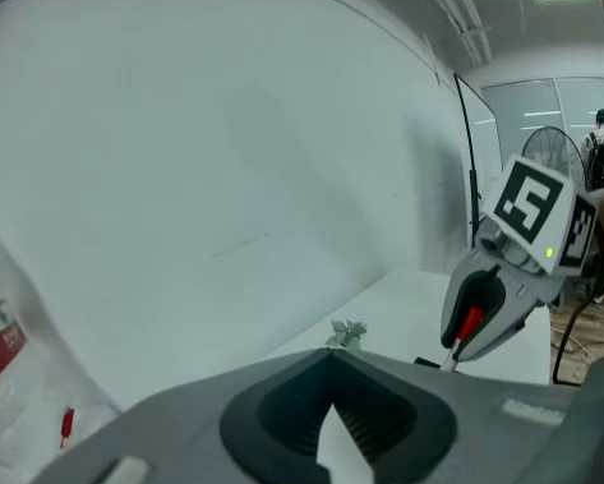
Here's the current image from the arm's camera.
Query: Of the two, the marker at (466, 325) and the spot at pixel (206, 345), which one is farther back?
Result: The spot at pixel (206, 345)
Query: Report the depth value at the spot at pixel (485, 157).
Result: About 162.5cm
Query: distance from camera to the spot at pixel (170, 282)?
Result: About 39.5cm
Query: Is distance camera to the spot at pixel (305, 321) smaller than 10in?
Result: No
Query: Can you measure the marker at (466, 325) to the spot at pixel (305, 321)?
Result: About 50.4cm
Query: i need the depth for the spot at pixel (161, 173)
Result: About 37.3cm
